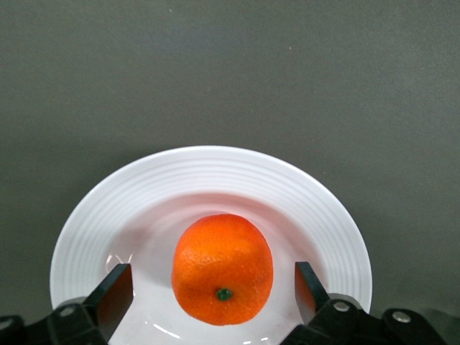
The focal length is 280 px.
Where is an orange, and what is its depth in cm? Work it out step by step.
Position in the image: (223, 266)
Edges: (222, 214), (222, 325)
Size in the image = 325 - 214 = 111 px
Actual size ≈ 6.4 cm
Depth = focal length * actual size / size in the image = 280 * 6.4 / 111 = 16.1 cm
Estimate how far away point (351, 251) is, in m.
0.184
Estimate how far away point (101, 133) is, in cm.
19.7
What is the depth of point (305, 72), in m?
0.188
